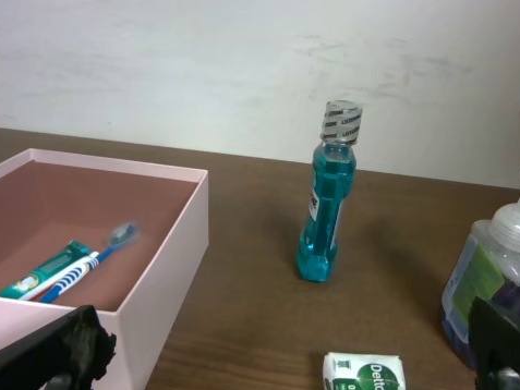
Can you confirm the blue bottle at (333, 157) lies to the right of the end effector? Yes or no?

Yes.

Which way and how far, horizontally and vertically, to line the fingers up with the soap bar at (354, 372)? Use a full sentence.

The end effector points straight at the soap bar at (354, 372) after shifting 5.7 cm to the right and 14.0 cm down.

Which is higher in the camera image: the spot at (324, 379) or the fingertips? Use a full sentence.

In the camera image, the fingertips appear higher than the spot at (324, 379).

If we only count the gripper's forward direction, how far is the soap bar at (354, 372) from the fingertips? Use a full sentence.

Counting only the direction the gripper points, the soap bar at (354, 372) is ahead of the jaw tips by 9.8 cm.

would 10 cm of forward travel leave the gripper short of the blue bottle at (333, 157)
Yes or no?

Yes.

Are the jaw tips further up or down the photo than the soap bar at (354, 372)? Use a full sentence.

The jaw tips are further up in the photo.

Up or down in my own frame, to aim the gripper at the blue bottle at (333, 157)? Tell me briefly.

You'd move down.

